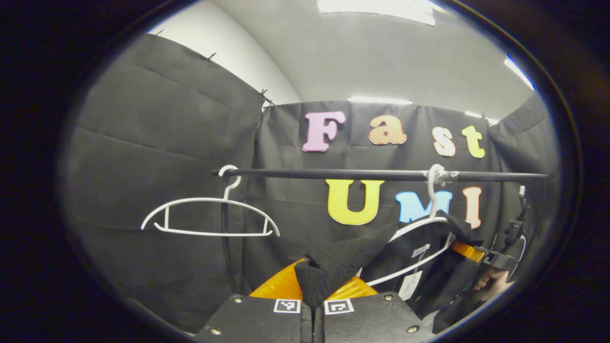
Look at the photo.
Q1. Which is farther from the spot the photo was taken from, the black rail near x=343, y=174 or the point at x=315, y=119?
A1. point at x=315, y=119

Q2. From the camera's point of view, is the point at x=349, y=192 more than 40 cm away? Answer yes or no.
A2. Yes

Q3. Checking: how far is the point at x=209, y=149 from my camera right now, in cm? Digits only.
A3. 81.7

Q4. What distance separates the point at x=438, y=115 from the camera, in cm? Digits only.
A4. 73.3

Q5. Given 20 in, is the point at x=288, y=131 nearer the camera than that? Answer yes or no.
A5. No

